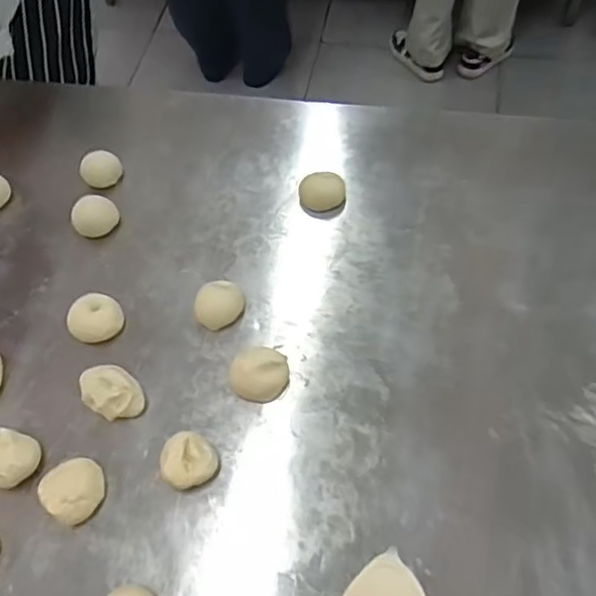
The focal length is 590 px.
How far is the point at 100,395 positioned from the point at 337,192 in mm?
324

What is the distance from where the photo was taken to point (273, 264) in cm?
61.5

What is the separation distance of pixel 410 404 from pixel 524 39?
166.1cm

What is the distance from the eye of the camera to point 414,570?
1.536 feet

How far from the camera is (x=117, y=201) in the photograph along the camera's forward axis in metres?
0.668

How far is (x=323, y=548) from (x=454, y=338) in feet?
0.741

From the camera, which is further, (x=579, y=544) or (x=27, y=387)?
(x=27, y=387)

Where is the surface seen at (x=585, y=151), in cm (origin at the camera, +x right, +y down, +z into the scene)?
(31.8, -16.1, 64.7)

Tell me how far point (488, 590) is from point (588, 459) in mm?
140

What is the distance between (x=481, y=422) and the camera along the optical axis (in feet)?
1.693

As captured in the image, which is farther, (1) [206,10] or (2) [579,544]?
(1) [206,10]

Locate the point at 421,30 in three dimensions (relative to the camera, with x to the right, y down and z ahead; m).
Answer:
(0.339, -0.737, 1.613)

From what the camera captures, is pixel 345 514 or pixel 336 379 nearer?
pixel 345 514

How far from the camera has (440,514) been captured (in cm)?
48.4

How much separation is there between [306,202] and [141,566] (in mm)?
390

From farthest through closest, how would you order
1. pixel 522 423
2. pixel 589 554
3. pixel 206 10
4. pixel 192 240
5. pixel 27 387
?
pixel 206 10 > pixel 192 240 > pixel 27 387 > pixel 522 423 > pixel 589 554

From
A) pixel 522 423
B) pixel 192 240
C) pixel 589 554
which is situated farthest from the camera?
pixel 192 240

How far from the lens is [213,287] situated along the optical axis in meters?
0.584

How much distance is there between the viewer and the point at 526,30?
71.56 inches

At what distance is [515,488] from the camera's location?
0.487 m

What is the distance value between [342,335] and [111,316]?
0.230 metres

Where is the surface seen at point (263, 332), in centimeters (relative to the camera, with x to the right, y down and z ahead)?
(-3.4, 3.4, 58.0)

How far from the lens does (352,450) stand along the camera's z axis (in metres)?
0.515
